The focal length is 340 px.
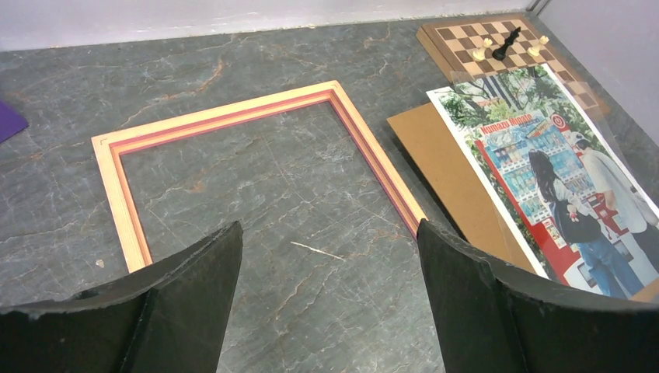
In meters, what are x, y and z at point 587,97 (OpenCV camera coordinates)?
(0.488, -0.175, 0.643)

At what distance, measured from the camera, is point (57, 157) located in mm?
389

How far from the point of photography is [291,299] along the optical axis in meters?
0.37

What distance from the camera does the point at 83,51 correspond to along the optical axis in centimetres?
46.8

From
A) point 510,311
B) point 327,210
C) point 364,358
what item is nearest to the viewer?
point 510,311

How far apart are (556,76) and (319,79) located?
47.8 centimetres

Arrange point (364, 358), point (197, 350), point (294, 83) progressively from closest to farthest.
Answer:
point (197, 350)
point (364, 358)
point (294, 83)

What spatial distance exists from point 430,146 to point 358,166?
0.359 feet

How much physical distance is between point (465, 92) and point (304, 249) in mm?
373

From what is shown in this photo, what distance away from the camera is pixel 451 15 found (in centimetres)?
73.8

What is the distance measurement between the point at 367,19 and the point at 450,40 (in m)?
0.16

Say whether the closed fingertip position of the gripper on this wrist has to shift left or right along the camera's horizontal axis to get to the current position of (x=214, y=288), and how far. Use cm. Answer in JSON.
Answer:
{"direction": "left", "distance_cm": 3.9}

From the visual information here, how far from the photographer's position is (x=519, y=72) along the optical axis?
606mm

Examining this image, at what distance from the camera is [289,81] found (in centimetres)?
52.6

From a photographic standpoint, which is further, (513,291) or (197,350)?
(197,350)

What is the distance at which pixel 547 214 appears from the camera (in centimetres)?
49.1

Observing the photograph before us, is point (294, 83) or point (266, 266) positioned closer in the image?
point (266, 266)

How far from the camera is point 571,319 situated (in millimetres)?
54

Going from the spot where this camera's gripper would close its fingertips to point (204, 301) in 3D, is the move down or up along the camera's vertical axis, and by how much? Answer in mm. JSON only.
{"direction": "down", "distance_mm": 17}

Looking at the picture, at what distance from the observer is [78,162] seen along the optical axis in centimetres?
39.2

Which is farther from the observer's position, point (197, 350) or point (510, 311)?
point (197, 350)

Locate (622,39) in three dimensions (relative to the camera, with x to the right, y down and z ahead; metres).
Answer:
(0.607, -0.314, 0.705)

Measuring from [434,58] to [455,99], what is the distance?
5.35 inches

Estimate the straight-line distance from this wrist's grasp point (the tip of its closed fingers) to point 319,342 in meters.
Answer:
0.26

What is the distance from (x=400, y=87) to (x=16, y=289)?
0.56m

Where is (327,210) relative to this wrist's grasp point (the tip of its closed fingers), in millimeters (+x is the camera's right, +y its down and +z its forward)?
(-8, 11, 284)

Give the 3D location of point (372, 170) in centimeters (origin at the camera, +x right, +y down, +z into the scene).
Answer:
(5.3, -2.5, 47.8)
